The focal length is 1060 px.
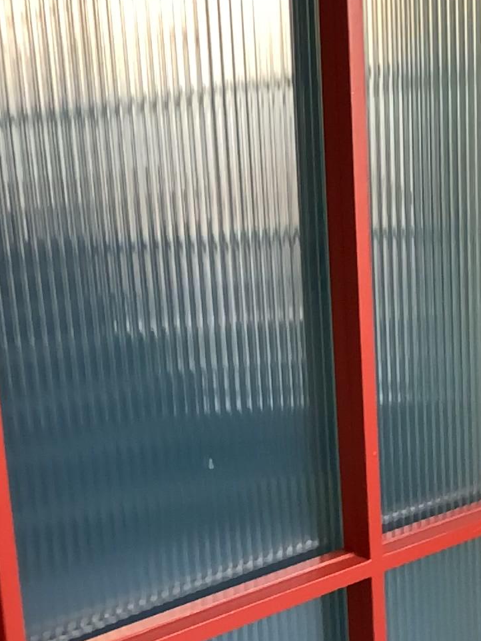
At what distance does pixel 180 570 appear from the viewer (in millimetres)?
2950

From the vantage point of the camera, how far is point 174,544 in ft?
9.78

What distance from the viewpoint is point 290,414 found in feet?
10.4

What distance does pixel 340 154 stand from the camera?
0.99 metres

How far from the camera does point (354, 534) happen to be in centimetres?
106

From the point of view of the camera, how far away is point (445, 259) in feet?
5.30

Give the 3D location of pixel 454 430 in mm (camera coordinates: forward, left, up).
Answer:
(1581, -316, -162)

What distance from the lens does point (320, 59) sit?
99 centimetres

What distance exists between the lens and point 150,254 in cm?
355

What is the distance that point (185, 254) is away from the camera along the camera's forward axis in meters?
3.55
